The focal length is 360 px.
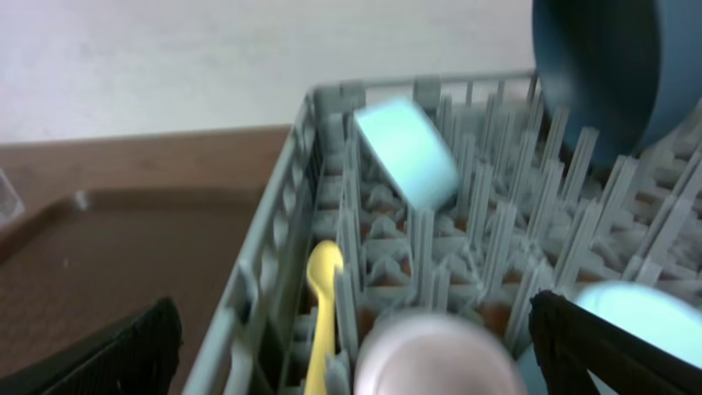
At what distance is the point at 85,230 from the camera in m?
0.401

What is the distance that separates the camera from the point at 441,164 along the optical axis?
28.4cm

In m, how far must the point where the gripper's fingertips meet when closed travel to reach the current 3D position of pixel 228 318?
0.096

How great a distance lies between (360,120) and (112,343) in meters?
0.261

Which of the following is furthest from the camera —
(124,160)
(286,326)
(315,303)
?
(124,160)

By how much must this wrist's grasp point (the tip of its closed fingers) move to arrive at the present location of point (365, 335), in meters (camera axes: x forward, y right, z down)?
(0.166, 0.014, 0.068)

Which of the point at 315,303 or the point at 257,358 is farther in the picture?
the point at 315,303

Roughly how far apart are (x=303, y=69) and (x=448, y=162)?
349mm

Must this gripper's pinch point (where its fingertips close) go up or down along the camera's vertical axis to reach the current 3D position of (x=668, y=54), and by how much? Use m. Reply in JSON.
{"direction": "up", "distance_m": 0.121}

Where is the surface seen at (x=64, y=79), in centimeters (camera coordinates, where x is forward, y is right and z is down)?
(56.8, -45.7, -18.7)

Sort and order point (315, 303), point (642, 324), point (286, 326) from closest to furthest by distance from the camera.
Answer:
point (642, 324) < point (286, 326) < point (315, 303)

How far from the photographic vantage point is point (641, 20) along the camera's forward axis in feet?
0.951

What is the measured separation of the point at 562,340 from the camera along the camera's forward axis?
0.268 feet

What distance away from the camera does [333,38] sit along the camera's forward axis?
52.6 centimetres

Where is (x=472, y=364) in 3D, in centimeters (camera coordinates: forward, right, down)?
(16.6, 5.8, 7.9)

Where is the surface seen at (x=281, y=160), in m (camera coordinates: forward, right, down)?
(0.295, -0.055, -0.029)

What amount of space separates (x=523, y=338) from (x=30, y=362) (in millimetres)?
359

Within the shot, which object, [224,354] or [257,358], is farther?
[257,358]

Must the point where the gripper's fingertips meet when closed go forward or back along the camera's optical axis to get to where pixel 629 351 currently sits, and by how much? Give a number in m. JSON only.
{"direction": "back", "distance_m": 0.031}

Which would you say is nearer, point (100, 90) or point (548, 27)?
point (548, 27)

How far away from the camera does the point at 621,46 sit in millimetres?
314

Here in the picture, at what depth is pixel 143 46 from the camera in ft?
1.761

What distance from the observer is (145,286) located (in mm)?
321

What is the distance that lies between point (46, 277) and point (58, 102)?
15.44 inches

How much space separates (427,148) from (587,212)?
117 mm

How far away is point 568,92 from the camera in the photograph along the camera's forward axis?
1.222 feet

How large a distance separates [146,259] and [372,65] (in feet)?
1.329
